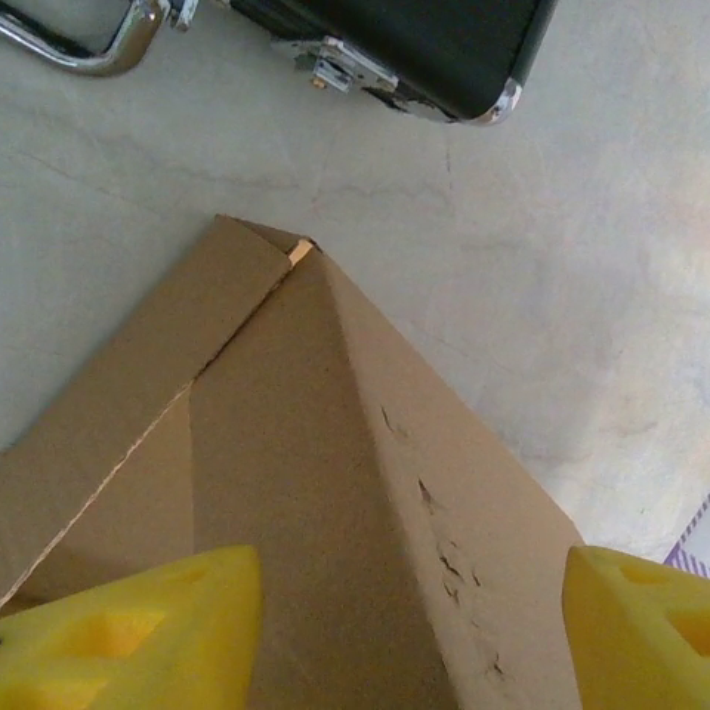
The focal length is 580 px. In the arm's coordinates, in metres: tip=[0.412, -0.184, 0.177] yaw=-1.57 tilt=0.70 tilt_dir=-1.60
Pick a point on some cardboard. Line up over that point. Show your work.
Cardboard: at (258, 410)
Going straight down, the gripper lands at: (120, 305)
Error right in the picture ≈ 0.010 m
Error up in the picture ≈ -0.009 m
Picture right, in the arm's axes = (cos(yaw), sin(yaw)) = (cos(-1.57), sin(-1.57)) = (0.001, -1.000)
Picture up, in the arm's axes = (-sin(yaw), cos(yaw)) = (1.000, 0.001)
Move = error right × picture right + error up × picture up = 0.010 × (0.001, -1.000) + (-0.009) × (1.000, 0.001) = (-0.009, -0.010) m
Target = tip + move = (0.412, -0.184) + (-0.009, -0.010) = (0.403, -0.194) m
Distance to move = √((-0.009)² + (-0.010)²) = 0.013 m
Lined up before the move (within 0.02 m)? 0.013 < 0.02, so yes
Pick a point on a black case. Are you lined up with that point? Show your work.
Black case: at (457, 55)
Going straight down, the gripper lands at: (120, 305)
Error right in the picture ≈ 0.087 m
Error up in the picture ≈ 0.074 m
Picture right, in the arm's axes = (cos(yaw), sin(yaw)) = (cos(-1.57), sin(-1.57)) = (0.001, -1.000)
Picture up, in the arm's axes = (-sin(yaw), cos(yaw)) = (1.000, 0.001)
Move = error right × picture right + error up × picture up = 0.087 × (0.001, -1.000) + 0.074 × (1.000, 0.001) = (0.074, -0.087) m
Target = tip + move = (0.412, -0.184) + (0.074, -0.087) = (0.486, -0.271) m
Distance to move = √(0.074² + (-0.087)²) = 0.114 m
Lined up (within 0.02 m)? 0.114 ≥ 0.02, so no
